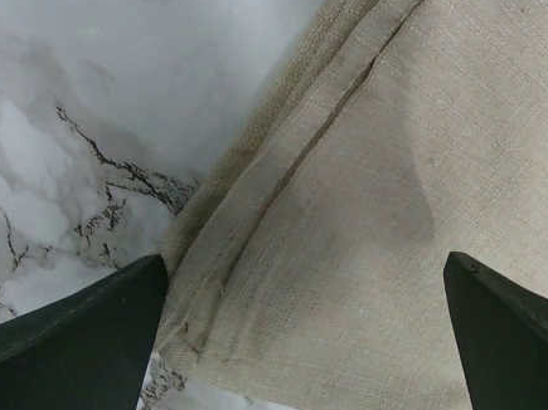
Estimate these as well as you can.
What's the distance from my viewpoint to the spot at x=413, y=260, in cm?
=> Roughly 16.4 centimeters.
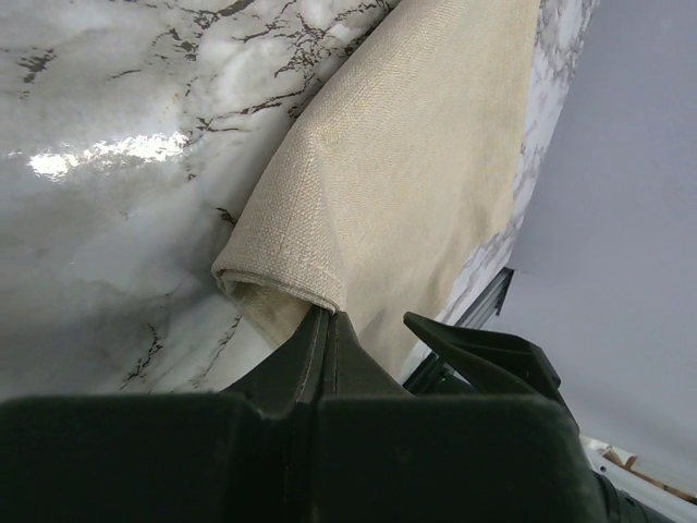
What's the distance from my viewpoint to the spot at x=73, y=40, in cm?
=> Roughly 8.4 centimeters.
